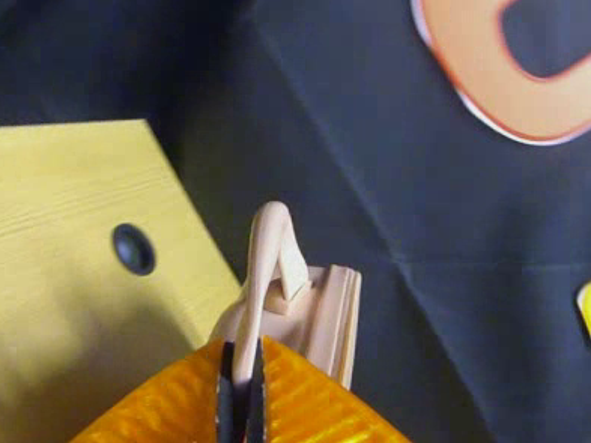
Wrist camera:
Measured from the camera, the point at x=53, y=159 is 13.1 inches away.
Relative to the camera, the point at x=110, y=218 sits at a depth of 14.7 inches.
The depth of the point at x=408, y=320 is 19.8 inches.
